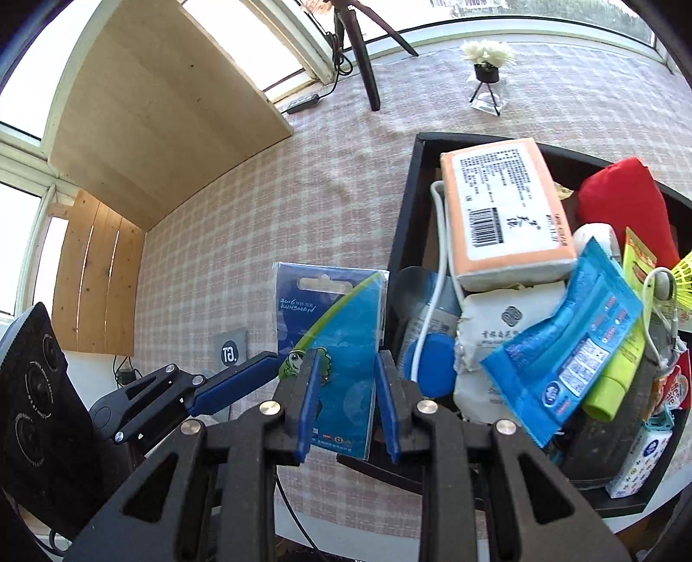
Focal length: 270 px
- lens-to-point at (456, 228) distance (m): 0.17
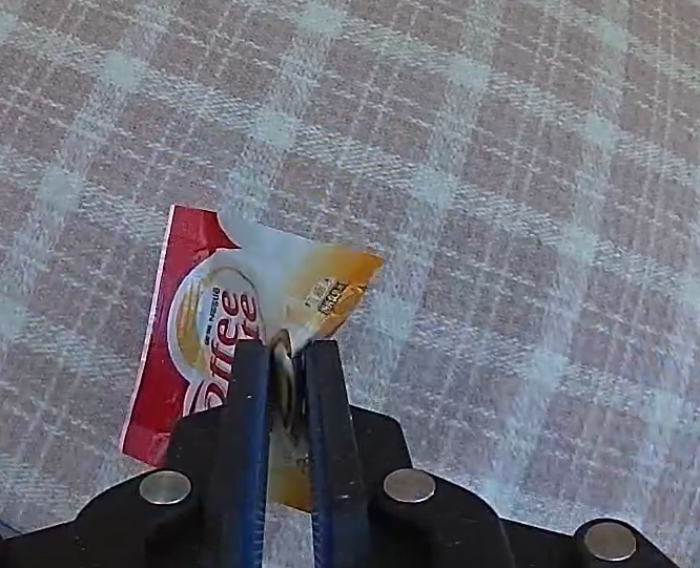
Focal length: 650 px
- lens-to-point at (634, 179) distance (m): 0.19
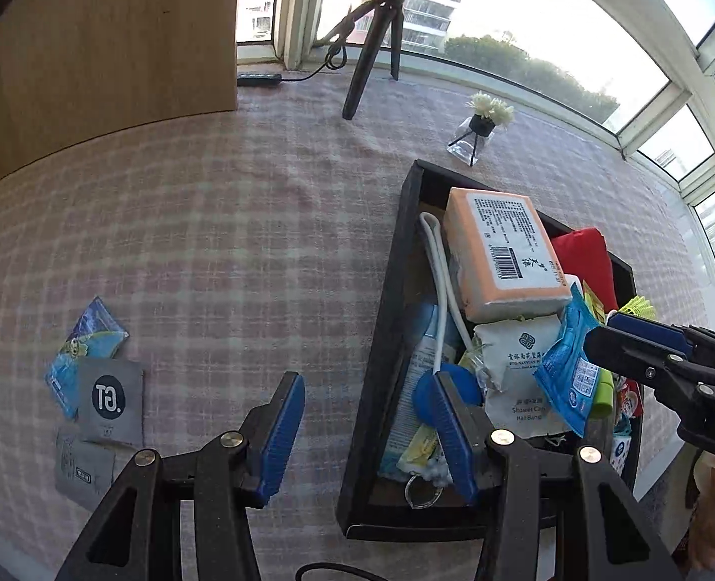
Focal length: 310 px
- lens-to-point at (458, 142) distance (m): 0.35
